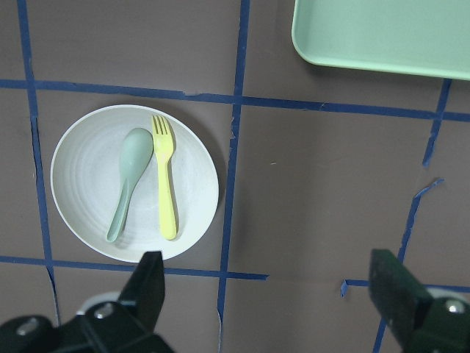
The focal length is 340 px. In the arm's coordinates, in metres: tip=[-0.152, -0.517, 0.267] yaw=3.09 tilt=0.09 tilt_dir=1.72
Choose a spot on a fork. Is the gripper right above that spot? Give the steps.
Fork: at (164, 146)
Going straight down, the gripper lands at: (250, 142)
Error right in the picture ≈ -0.103 m
Error up in the picture ≈ -0.001 m
Picture right, in the arm's axes = (cos(yaw), sin(yaw)) = (cos(3.09), sin(3.09)) = (-0.999, 0.052)
Picture up, in the arm's axes = (-sin(yaw), cos(yaw)) = (-0.052, -0.999)
Move = error right × picture right + error up × picture up = -0.103 × (-0.999, 0.052) + (-0.001) × (-0.052, -0.999) = (0.103, -0.004) m
Target = tip + move = (-0.152, -0.517) + (0.103, -0.004) = (-0.049, -0.521) m
Length of the move = √(0.103² + (-0.004)²) = 0.103 m
Lined up (within 0.02 m)? 0.103 ≥ 0.02, so no
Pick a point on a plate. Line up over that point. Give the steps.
Plate: at (85, 182)
Going straight down, the gripper lands at: (250, 142)
Error right in the picture ≈ -0.204 m
Error up in the picture ≈ -0.044 m
Picture right, in the arm's axes = (cos(yaw), sin(yaw)) = (cos(3.09), sin(3.09)) = (-0.999, 0.052)
Picture up, in the arm's axes = (-sin(yaw), cos(yaw)) = (-0.052, -0.999)
Move = error right × picture right + error up × picture up = -0.204 × (-0.999, 0.052) + (-0.044) × (-0.052, -0.999) = (0.206, 0.033) m
Target = tip + move = (-0.152, -0.517) + (0.206, 0.033) = (0.054, -0.484) m
Length of the move = √(0.206² + 0.033²) = 0.209 m
Already lined up (within 0.02 m)? 0.209 ≥ 0.02, so no
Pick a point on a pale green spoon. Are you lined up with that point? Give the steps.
Pale green spoon: at (137, 145)
Going straight down, the gripper lands at: (250, 142)
Error right in the picture ≈ -0.133 m
Error up in the picture ≈ 0.002 m
Picture right, in the arm's axes = (cos(yaw), sin(yaw)) = (cos(3.09), sin(3.09)) = (-0.999, 0.052)
Picture up, in the arm's axes = (-sin(yaw), cos(yaw)) = (-0.052, -0.999)
Move = error right × picture right + error up × picture up = -0.133 × (-0.999, 0.052) + 0.002 × (-0.052, -0.999) = (0.133, -0.009) m
Target = tip + move = (-0.152, -0.517) + (0.133, -0.009) = (-0.019, -0.526) m
Length of the move = √(0.133² + (-0.009)²) = 0.133 m
Lined up (within 0.02 m)? 0.133 ≥ 0.02, so no
